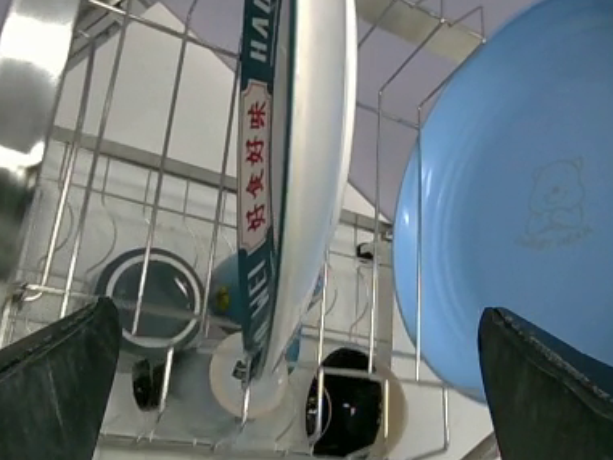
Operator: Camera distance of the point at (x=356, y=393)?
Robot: 23 inches
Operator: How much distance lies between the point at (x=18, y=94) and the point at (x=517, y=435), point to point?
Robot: 7 inches
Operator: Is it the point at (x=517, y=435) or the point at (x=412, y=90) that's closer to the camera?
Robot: the point at (x=517, y=435)
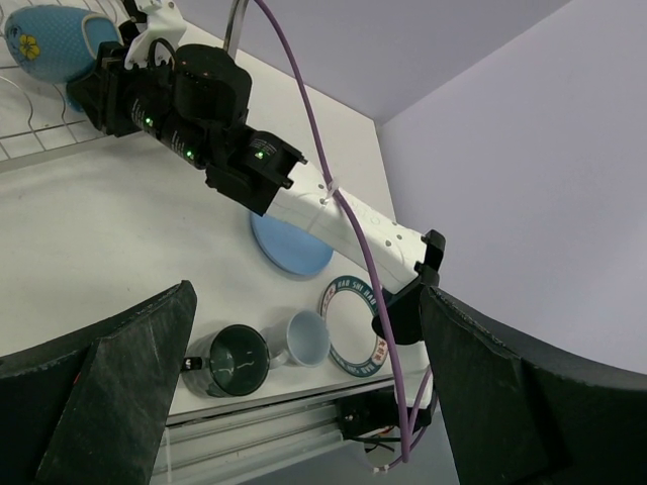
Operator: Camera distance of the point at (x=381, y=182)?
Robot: 42 inches
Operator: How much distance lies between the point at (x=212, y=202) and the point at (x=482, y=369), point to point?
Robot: 24 inches
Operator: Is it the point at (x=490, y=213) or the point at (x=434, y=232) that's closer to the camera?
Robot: the point at (x=434, y=232)
